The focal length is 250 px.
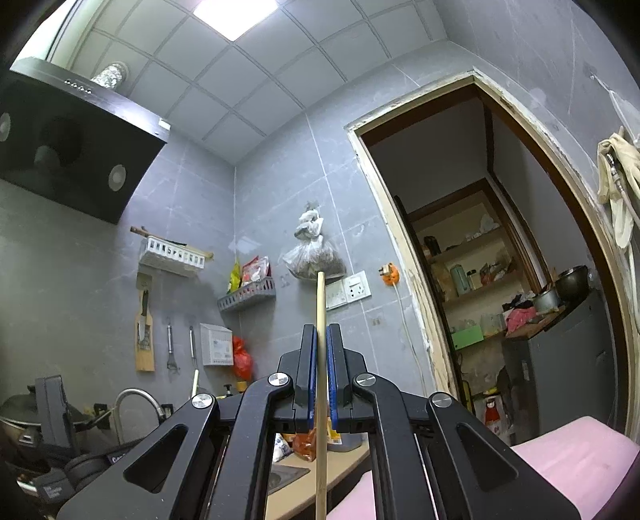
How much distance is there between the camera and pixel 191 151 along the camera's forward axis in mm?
1184

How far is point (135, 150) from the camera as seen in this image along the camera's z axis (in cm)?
46.9

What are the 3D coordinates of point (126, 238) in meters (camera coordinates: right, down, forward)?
(-0.721, -0.108, 0.717)

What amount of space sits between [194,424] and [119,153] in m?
0.737

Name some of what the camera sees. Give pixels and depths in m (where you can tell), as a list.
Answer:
- hanging bag (314, 256): 0.807 m
- black hood (68, 148)
- open doorway (480, 280): 1.651 m

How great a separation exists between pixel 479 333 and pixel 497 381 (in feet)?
1.277

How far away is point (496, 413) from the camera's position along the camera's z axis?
1.020m

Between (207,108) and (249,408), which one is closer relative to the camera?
(249,408)

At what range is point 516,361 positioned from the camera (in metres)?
0.849

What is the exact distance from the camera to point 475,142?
1440 mm

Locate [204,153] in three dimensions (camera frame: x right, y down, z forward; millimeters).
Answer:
(-688, -693, 1272)

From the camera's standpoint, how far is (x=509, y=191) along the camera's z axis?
4.503 feet

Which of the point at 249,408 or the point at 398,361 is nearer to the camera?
the point at 249,408

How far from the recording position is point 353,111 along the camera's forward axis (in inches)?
40.30

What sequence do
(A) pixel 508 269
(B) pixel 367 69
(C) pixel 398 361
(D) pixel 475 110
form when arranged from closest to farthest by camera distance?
(C) pixel 398 361, (B) pixel 367 69, (D) pixel 475 110, (A) pixel 508 269

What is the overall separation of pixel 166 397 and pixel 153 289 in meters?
0.397

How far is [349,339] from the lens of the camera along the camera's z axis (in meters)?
0.764

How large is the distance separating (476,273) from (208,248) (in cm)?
190.8
